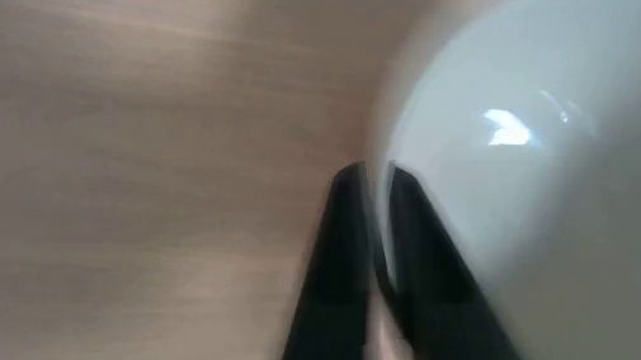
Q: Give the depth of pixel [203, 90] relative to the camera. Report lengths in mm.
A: Roughly 181 mm
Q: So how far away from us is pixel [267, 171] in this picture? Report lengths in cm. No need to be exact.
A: Roughly 18 cm
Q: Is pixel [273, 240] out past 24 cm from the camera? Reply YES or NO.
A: NO
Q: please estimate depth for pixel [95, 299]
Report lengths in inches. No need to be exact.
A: Roughly 6 in
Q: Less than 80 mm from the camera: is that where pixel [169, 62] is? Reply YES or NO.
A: NO
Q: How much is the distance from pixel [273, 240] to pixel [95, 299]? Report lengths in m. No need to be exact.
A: Roughly 0.07 m
